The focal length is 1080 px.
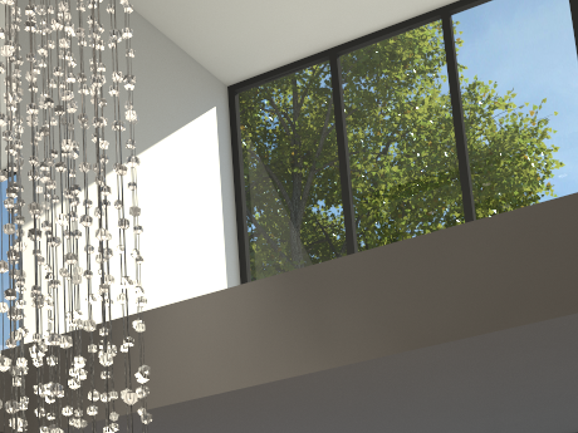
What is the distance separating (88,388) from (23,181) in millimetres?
1341

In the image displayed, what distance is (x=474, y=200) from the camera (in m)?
7.29

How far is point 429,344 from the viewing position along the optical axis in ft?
14.9

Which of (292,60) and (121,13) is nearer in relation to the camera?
(121,13)

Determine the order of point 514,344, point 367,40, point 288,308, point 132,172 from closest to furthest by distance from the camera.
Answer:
point 514,344 < point 288,308 < point 132,172 < point 367,40

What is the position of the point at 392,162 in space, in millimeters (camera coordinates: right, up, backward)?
(718, 356, -7700)

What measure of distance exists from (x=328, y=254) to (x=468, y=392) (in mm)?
2579

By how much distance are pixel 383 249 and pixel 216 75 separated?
3.99 m

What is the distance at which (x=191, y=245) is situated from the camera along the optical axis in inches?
295

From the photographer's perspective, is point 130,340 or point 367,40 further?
point 367,40

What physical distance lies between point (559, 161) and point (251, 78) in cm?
256

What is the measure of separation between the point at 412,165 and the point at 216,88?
5.67 feet

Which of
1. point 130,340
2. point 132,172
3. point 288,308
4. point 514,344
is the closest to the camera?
point 130,340

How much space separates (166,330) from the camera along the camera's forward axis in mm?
5243

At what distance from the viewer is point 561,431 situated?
6254 mm

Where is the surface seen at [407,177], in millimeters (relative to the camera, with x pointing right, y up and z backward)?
(814, 252, -7600)

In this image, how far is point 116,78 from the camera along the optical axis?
401cm

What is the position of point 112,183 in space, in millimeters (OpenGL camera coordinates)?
(-1084, 184, -6865)

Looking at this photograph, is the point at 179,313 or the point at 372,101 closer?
the point at 179,313

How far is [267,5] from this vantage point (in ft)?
25.4

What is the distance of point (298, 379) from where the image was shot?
4.85 metres

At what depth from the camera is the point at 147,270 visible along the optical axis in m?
6.93

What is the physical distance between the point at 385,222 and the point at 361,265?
2767 millimetres
